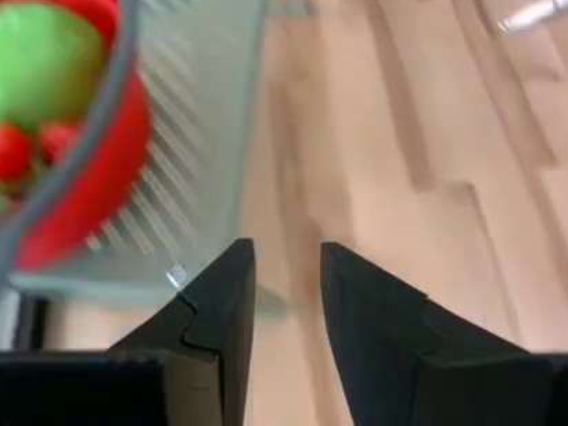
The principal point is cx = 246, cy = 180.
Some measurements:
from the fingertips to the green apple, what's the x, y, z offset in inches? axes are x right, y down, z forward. -4.3, -3.1, 3.8
